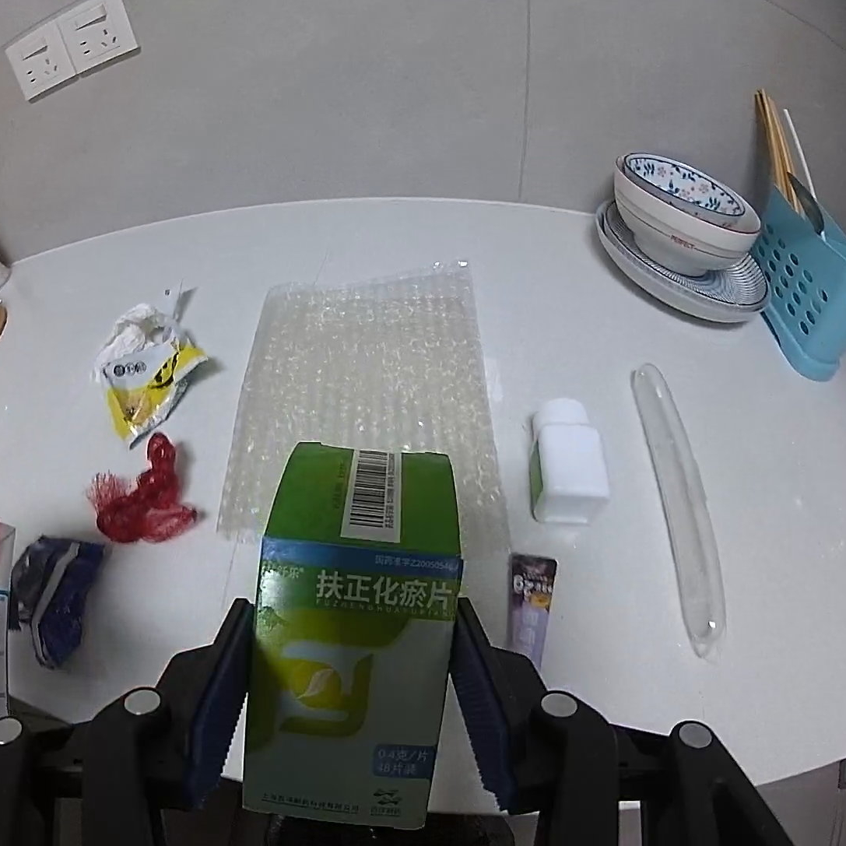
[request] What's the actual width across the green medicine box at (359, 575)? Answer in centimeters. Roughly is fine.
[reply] About 4 centimeters
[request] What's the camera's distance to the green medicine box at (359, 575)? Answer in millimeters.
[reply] About 108 millimeters
